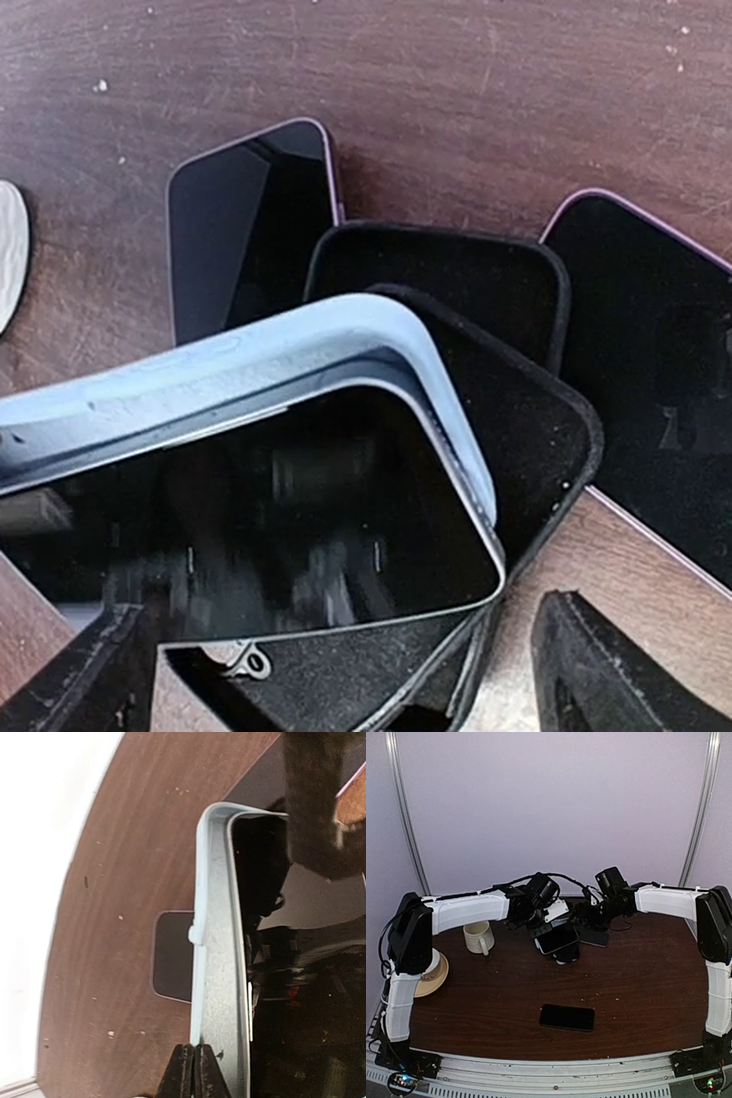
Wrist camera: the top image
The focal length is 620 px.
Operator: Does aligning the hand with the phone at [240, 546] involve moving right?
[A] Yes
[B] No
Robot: B
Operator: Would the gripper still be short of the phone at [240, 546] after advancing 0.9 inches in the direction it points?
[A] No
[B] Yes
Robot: B
